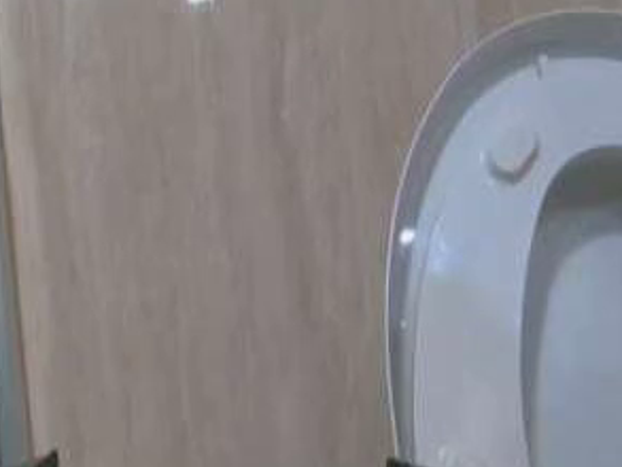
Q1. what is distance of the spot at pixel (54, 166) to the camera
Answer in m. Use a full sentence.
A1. The spot at pixel (54, 166) has a depth from the camera of 0.828 m.

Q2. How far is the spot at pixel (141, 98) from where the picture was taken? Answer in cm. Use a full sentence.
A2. The camera sees the spot at pixel (141, 98) at a depth of 84.2 cm.

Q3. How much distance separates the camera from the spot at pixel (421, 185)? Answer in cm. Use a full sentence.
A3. The camera is separated from the spot at pixel (421, 185) by 59.6 cm.

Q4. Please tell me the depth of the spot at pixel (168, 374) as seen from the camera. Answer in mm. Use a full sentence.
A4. Measured from the camera, the spot at pixel (168, 374) is 800 mm away.

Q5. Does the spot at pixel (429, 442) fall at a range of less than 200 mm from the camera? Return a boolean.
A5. false

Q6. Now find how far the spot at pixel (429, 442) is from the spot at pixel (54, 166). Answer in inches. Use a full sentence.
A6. The spot at pixel (429, 442) lies at a distance from the spot at pixel (54, 166) of about 21.3 in.

